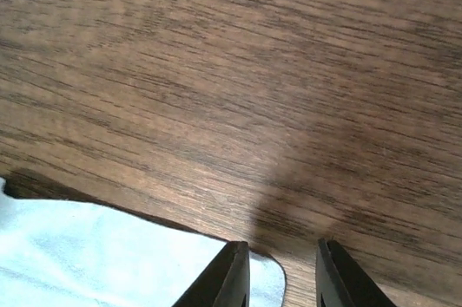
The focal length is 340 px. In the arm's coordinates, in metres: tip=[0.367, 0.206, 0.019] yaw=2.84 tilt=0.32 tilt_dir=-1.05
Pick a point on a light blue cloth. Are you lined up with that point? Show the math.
Light blue cloth: at (91, 271)
Spot straight below the gripper: (285, 251)
Gap right in the image ≈ -0.071 m
Gap up in the image ≈ -0.019 m
Image right, in the arm's axes = (cos(yaw), sin(yaw)) = (cos(2.84), sin(2.84)) = (-0.955, 0.297)
Image up, in the arm's axes = (-sin(yaw), cos(yaw)) = (-0.297, -0.955)
Move = gap right * image right + gap up * image up = -0.071 * (-0.955, 0.297) + (-0.019) * (-0.297, -0.955) = (0.073, -0.003) m
Goal = tip + move = (0.367, 0.206) + (0.073, -0.003) = (0.440, 0.203) m
Distance to move = sqrt(0.073^2 + (-0.003)^2) = 0.073 m
Lined up (within 0.02 m)? 0.073 >= 0.02, so no
